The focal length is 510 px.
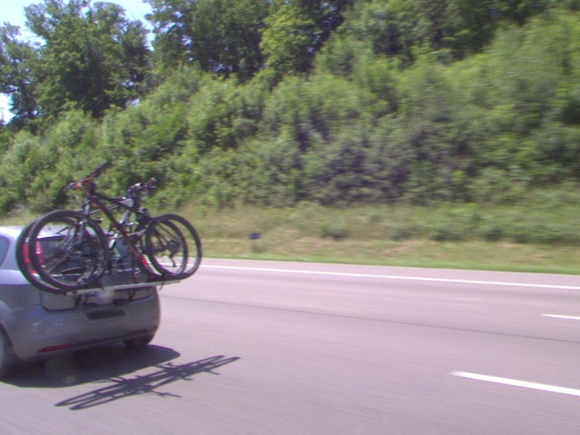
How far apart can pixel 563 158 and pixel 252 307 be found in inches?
611

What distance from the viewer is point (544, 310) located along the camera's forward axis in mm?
8441

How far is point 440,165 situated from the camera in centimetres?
2215

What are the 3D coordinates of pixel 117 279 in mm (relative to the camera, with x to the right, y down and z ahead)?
(-1351, 474, 4318)

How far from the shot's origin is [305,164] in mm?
27215

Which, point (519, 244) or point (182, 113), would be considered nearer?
point (519, 244)

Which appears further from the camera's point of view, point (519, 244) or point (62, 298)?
point (519, 244)

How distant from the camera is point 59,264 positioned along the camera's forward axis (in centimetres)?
521

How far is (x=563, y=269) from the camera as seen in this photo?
14.8 metres

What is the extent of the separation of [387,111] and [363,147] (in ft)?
10.4

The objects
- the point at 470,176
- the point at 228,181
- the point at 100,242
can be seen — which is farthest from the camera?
the point at 228,181

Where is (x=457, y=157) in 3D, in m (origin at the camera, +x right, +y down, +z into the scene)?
(7.37, -2.55, 21.84)

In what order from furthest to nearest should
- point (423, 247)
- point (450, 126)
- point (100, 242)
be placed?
point (450, 126) > point (423, 247) > point (100, 242)

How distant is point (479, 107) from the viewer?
22499mm

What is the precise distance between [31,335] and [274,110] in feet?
100

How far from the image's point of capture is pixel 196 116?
125 ft

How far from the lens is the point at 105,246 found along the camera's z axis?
4.15 meters

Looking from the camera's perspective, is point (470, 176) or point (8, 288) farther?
point (470, 176)

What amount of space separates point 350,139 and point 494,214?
9.66 m

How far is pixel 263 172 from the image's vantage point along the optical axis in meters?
29.9

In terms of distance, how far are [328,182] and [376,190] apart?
3.20 meters

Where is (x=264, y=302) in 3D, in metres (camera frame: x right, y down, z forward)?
(-0.46, 1.57, 9.94)

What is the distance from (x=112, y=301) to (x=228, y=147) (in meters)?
30.7
